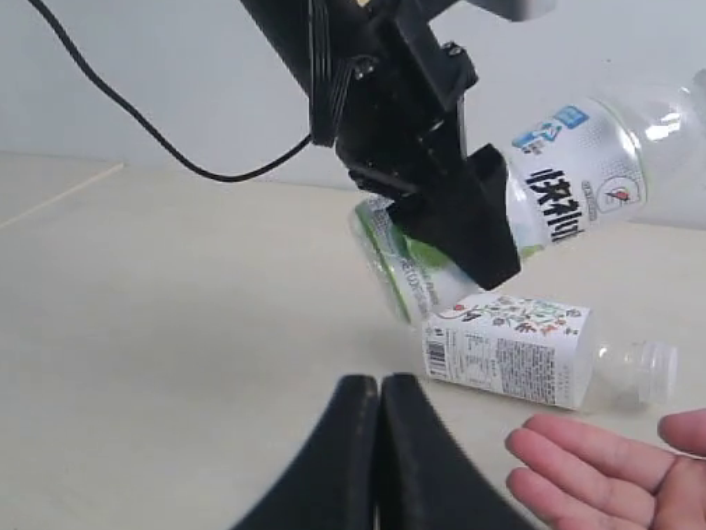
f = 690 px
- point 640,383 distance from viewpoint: 45.3 cm
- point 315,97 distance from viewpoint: 27.7 cm
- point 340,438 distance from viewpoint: 9.4 cm
